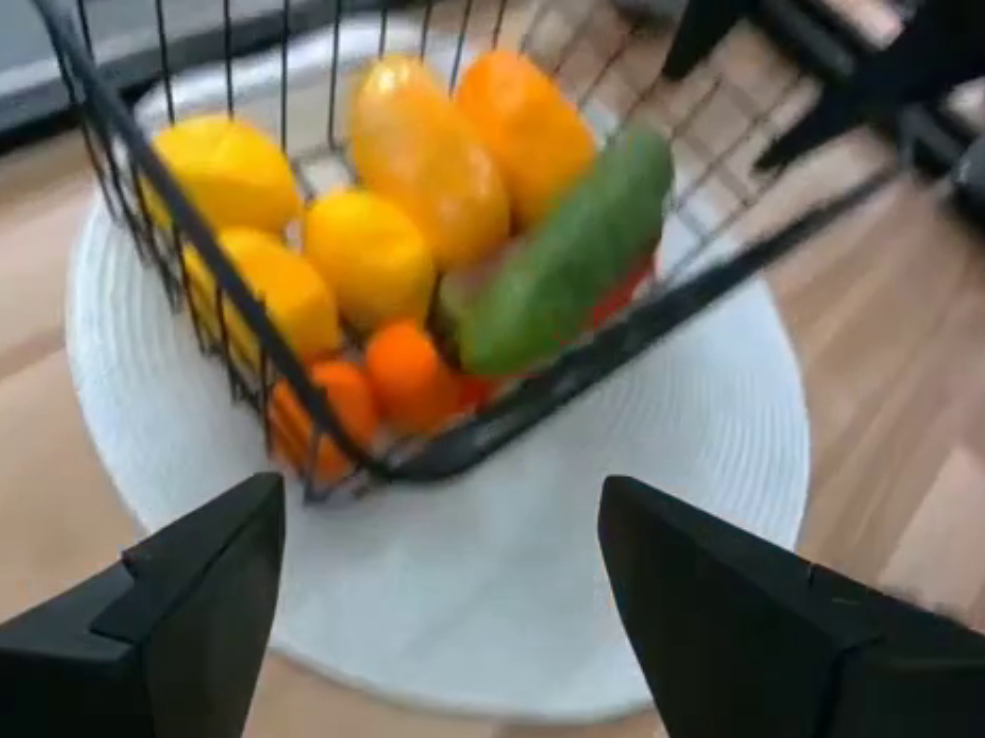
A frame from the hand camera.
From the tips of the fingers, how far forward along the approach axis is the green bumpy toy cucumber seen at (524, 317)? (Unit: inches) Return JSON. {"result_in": 6.0}
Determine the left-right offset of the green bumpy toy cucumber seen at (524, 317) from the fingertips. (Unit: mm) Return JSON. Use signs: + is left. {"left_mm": -37}
